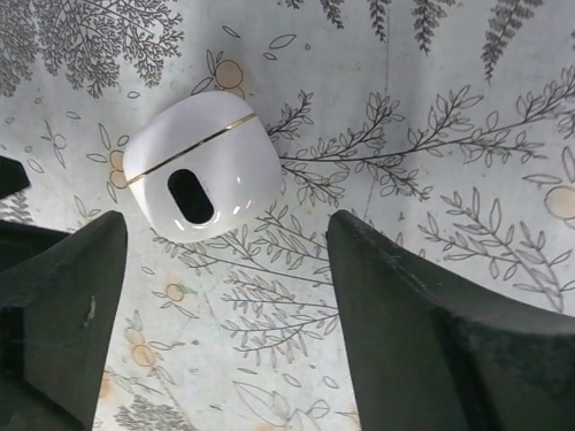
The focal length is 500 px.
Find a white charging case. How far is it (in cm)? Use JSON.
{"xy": [201, 167], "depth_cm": 15.4}
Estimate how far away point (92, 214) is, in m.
0.214
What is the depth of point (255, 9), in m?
0.158
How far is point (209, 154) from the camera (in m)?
0.152
